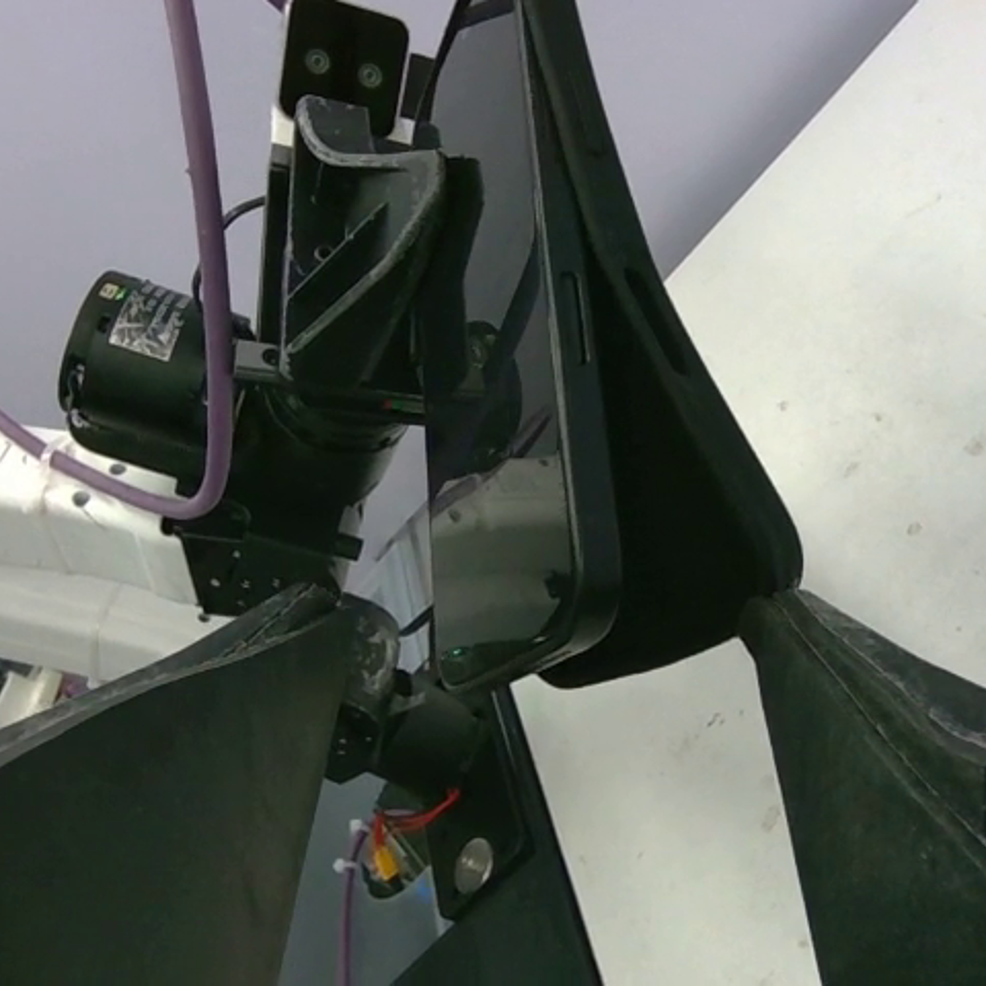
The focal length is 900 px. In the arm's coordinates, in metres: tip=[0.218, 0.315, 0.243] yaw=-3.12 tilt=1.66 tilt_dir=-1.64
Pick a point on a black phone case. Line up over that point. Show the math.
Black phone case: pixel (703, 518)
Spot straight below the gripper: (548, 600)
Gap right in the picture ≈ 0.027 m
Gap up in the picture ≈ 0.007 m
Picture right, in the arm's axes = (cos(yaw), sin(yaw)) = (cos(-3.12), sin(-3.12)) = (-1.000, -0.022)
Picture up, in the arm's axes = (-sin(yaw), cos(yaw)) = (0.022, -1.000)
Move = gap right × picture right + gap up × picture up = 0.027 × (-1.000, -0.022) + 0.007 × (0.022, -1.000) = (-0.027, -0.008) m
Target = tip + move = (0.218, 0.315) + (-0.027, -0.008) = (0.191, 0.307) m
Length of the move = √((-0.027)² + (-0.008)²) = 0.028 m
Lined up already (within 0.02 m)? 0.028 ≥ 0.02, so no
